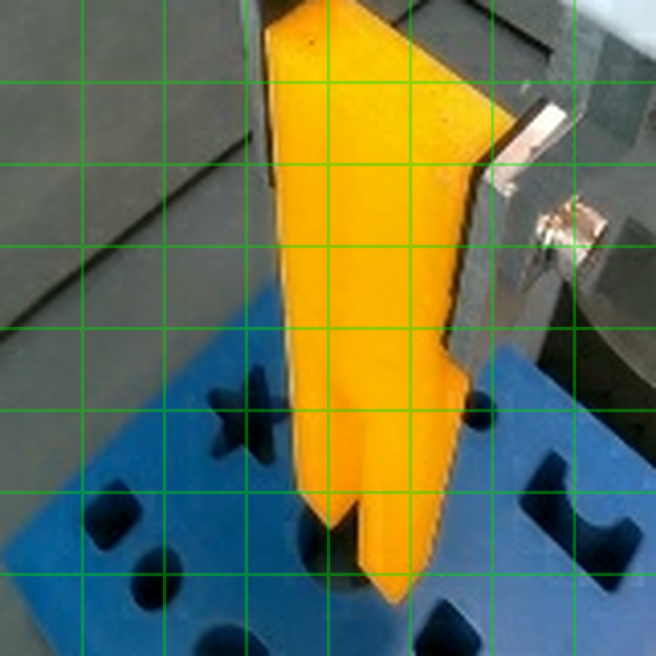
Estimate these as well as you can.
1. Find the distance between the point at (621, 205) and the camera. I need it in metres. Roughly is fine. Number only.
0.45
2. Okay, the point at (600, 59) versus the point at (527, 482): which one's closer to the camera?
point at (600, 59)
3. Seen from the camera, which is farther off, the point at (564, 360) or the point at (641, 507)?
point at (564, 360)
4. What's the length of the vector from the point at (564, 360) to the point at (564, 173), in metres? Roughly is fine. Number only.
0.26
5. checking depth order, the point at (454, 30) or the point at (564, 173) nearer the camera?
point at (564, 173)
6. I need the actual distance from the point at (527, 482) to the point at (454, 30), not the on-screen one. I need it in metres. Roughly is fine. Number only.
0.37
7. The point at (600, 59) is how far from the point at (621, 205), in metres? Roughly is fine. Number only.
0.40
